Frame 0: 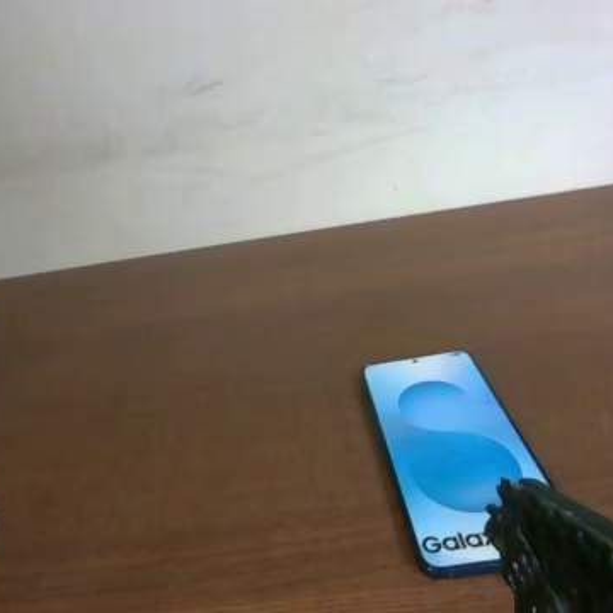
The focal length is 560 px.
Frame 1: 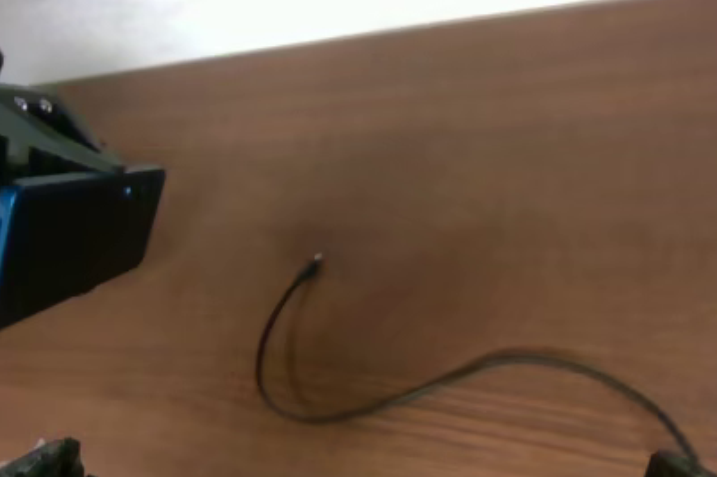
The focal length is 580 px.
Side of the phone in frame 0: right.
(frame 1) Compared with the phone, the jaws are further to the right in the image.
